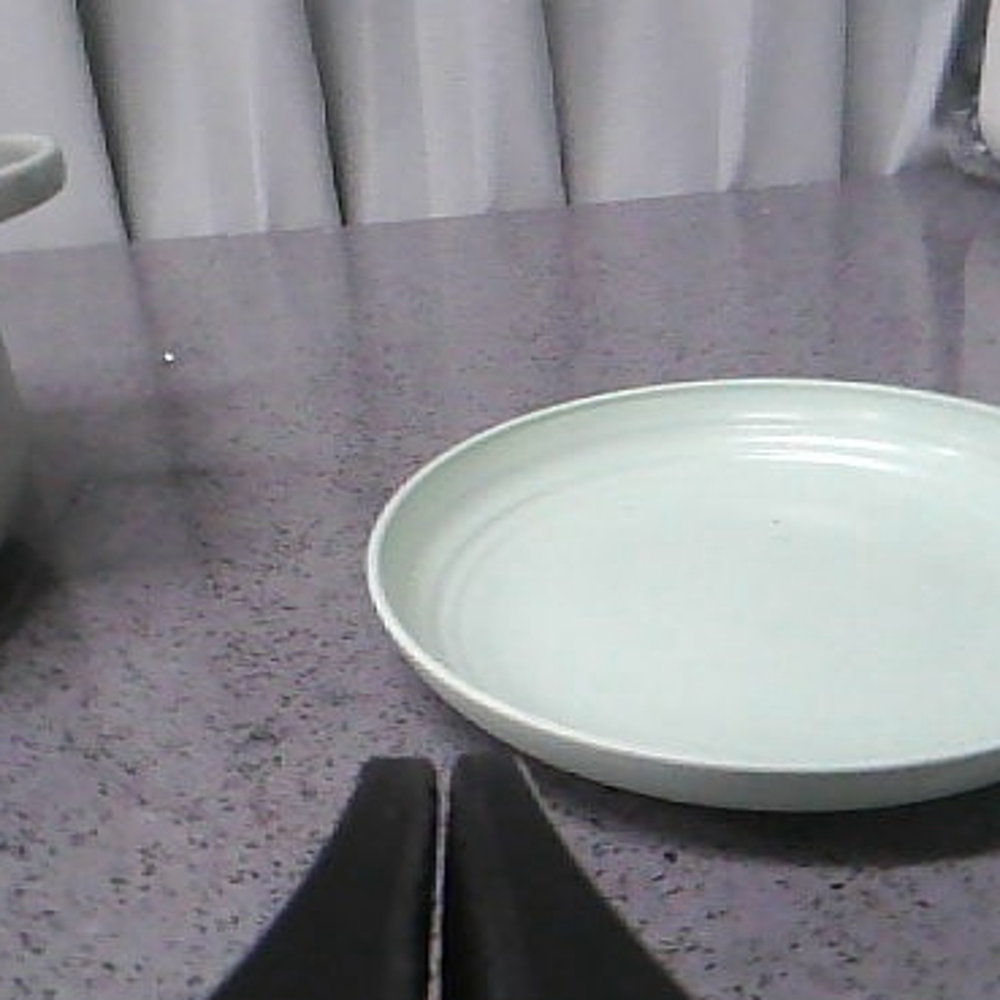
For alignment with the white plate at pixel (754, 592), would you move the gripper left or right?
right
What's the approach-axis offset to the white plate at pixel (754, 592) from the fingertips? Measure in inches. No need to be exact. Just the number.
9
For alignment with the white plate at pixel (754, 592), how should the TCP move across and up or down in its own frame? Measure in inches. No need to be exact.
3 to the right; 3 down
